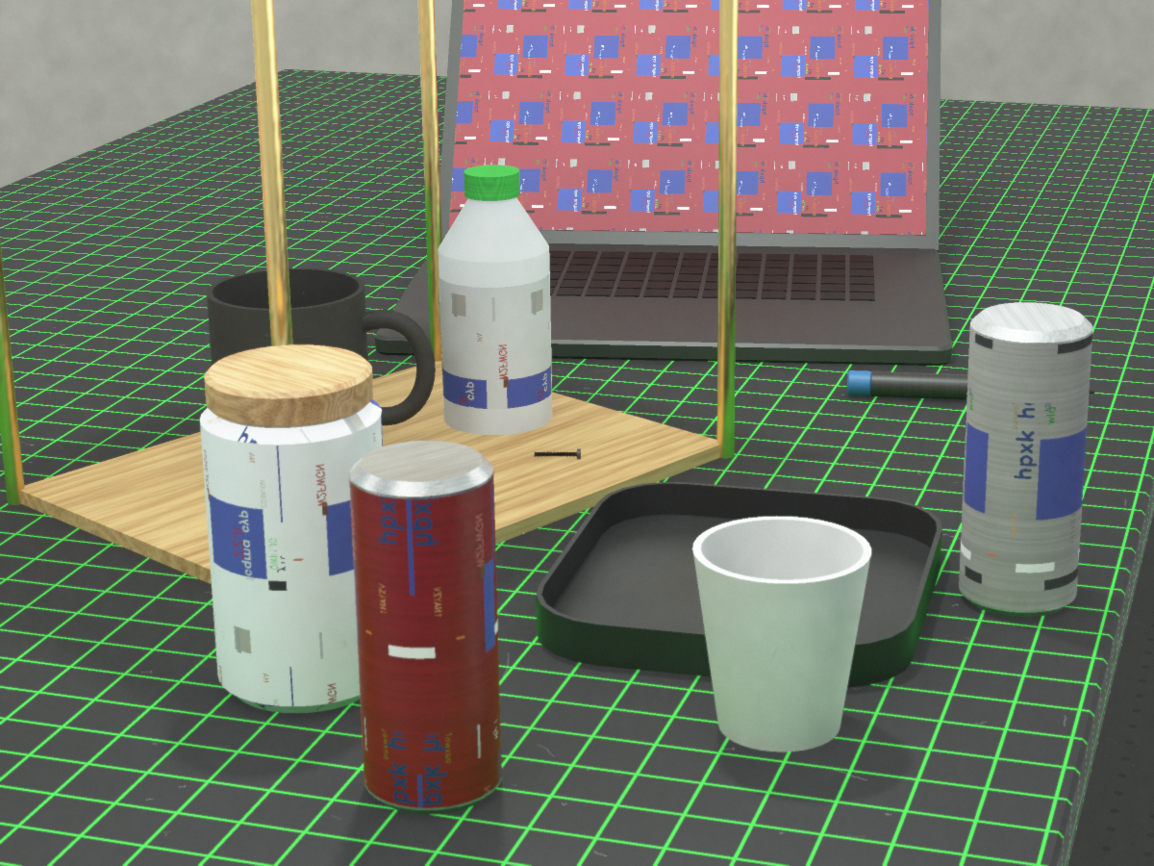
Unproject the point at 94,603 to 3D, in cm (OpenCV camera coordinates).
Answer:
(-22.3, 7.9, 107.2)

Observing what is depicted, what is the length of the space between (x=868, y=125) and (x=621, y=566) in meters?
0.64

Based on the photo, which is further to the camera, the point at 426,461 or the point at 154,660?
the point at 154,660

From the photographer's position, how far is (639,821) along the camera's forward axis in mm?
870

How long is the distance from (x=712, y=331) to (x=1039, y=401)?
0.44m

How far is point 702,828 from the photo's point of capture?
0.86 m

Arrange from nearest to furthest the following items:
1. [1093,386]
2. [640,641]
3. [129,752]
[129,752] < [640,641] < [1093,386]

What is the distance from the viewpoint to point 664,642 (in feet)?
3.24

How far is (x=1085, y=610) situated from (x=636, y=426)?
31.2cm

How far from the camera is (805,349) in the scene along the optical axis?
1.40m

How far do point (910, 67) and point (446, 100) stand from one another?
0.33 m

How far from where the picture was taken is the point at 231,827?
0.87m

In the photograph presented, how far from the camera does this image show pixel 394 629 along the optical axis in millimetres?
850

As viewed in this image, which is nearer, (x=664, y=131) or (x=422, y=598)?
(x=422, y=598)

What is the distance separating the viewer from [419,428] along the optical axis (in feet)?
4.19

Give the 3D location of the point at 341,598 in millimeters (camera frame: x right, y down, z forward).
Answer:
(-96, 68, 944)

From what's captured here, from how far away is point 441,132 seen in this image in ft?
6.78
